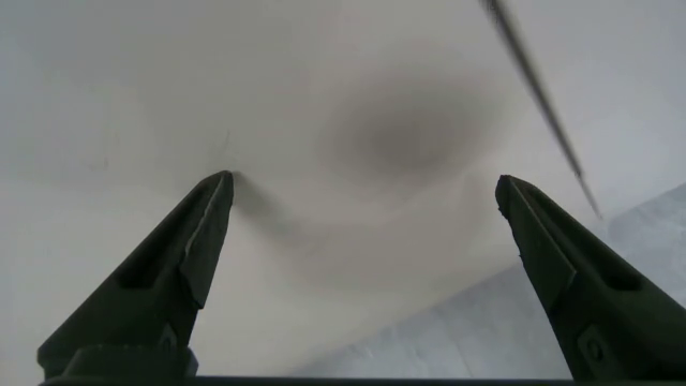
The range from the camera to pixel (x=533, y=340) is 0.480 m.
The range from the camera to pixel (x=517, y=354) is 0.491 m.
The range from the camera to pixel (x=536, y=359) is 0.484 m.
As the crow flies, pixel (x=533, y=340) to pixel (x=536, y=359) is 0.030 m.
